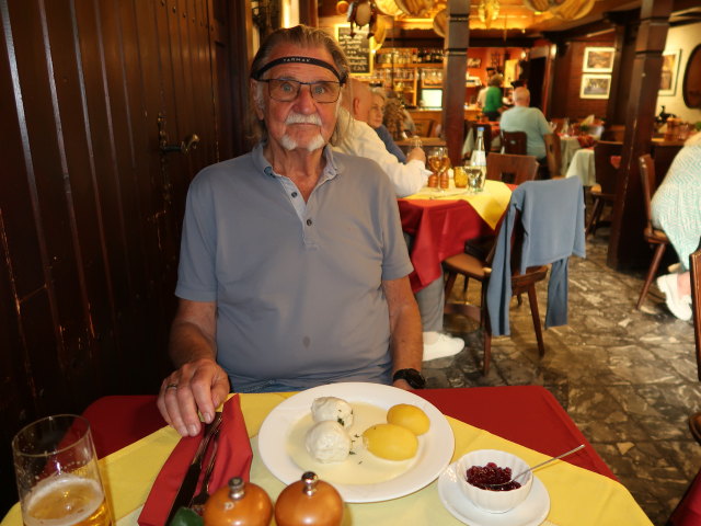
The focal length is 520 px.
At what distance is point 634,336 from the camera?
3324 millimetres

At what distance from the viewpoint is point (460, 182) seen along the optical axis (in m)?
3.42

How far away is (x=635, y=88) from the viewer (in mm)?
4125

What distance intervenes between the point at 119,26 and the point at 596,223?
5342 mm

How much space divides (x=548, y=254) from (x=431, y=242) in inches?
24.5

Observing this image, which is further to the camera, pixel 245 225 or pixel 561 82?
pixel 561 82

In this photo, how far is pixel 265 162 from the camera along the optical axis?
1454 mm

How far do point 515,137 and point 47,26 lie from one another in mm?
6760

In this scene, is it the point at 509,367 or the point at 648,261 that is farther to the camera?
the point at 648,261

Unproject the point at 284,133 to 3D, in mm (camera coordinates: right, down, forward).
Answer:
(-186, -364, 1472)

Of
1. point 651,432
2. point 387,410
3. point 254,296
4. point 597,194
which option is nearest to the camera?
point 387,410

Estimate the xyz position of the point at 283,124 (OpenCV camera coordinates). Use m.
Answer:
(-0.19, -0.39, 1.47)

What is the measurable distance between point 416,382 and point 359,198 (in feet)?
1.75

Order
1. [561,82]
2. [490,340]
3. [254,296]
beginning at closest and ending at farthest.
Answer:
[254,296], [490,340], [561,82]

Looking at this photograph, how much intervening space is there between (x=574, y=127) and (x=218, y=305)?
27.8 feet

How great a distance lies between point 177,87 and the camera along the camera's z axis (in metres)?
1.95

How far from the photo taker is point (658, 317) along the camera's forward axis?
363 centimetres

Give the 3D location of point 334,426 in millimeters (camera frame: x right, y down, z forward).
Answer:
(-24, 245, 784)

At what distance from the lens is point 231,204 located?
1.39m

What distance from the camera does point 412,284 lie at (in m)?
2.98

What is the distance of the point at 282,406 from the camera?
89 cm

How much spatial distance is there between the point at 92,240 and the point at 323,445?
0.91 metres

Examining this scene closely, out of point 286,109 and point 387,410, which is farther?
point 286,109
